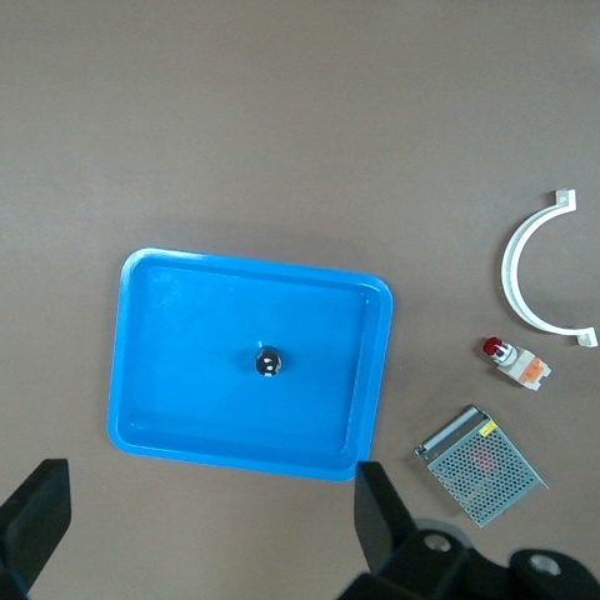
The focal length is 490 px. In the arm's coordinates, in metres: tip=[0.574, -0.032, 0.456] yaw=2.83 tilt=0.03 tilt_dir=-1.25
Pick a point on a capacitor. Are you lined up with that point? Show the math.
Capacitor: at (268, 363)
Spot straight below the gripper: (241, 329)
Gap right in the picture ≈ 0.033 m
Gap up in the picture ≈ -0.036 m
Picture right, in the arm's axes = (cos(yaw), sin(yaw)) = (cos(2.83), sin(2.83)) = (-0.952, 0.307)
Picture up, in the arm's axes = (-sin(yaw), cos(yaw)) = (-0.307, -0.952)
Move = gap right * picture right + gap up * picture up = 0.033 * (-0.952, 0.307) + (-0.036) * (-0.307, -0.952) = (-0.020, 0.044) m
Target = tip + move = (0.574, -0.032) + (-0.020, 0.044) = (0.554, 0.012) m
Distance to move = sqrt((-0.020)^2 + 0.044^2) = 0.048 m
Lined up (within 0.02 m)? 0.048 >= 0.02, so no
